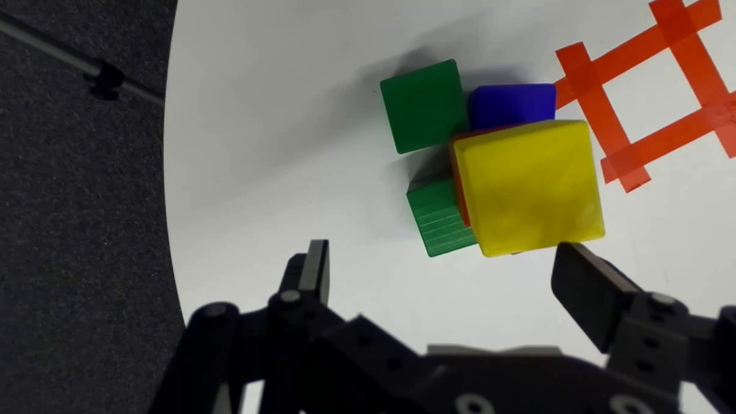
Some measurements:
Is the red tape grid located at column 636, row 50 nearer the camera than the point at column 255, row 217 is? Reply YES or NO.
YES
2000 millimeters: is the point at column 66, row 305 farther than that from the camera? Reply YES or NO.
NO
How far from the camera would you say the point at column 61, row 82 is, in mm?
1139 millimeters
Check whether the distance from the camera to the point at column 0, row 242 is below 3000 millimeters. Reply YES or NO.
YES
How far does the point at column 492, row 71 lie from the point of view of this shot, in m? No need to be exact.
0.30 meters
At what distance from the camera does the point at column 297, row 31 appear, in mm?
316 millimeters
